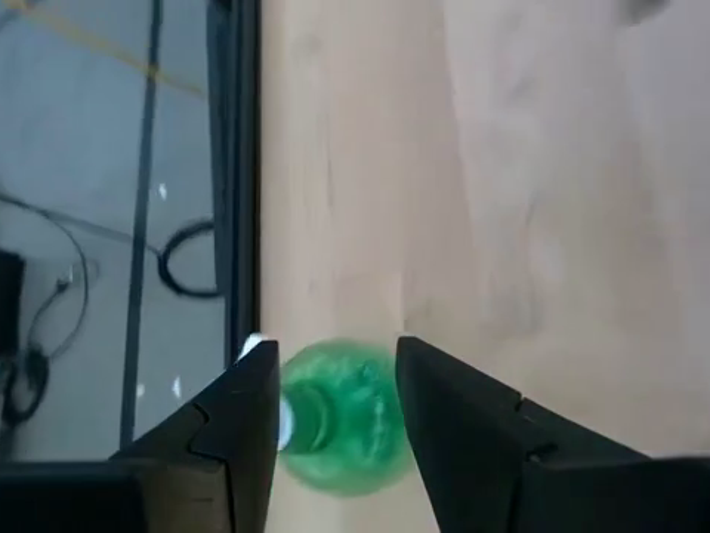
<question>I need to point straight at the bottle seen at x=339, y=422. How much left/right, how much up/down? (Unit: centimeters)</question>
<answer>Go 1.5 cm right and 9.9 cm down.</answer>
<question>How far is the bottle seen at x=339, y=422 from me, looking through this camera? (Unit: centimeters)</question>
<answer>About 24.1 cm from the camera.</answer>
